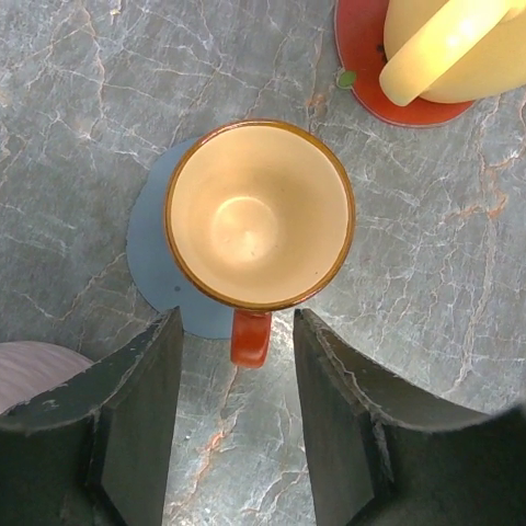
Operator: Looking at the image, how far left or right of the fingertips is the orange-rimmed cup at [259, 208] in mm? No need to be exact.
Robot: Right 8 millimeters
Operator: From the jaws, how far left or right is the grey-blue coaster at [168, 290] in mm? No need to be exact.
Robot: Left 31 millimeters
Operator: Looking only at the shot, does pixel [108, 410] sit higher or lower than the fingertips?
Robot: Lower
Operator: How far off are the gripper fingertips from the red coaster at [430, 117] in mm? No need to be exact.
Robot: 146 millimeters
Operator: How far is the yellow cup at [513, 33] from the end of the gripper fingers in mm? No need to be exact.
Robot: 123 millimeters
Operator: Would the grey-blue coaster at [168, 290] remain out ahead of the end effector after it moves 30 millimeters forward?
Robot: Yes
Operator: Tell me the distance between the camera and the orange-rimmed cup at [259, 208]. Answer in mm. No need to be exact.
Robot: 169 millimeters
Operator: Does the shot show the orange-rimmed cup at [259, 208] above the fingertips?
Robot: Yes
